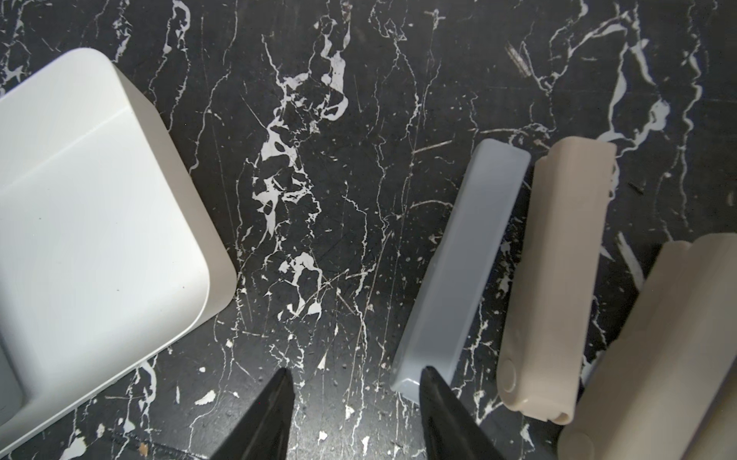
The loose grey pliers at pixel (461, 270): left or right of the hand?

Right

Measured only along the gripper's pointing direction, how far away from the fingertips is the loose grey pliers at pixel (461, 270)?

0.052 m

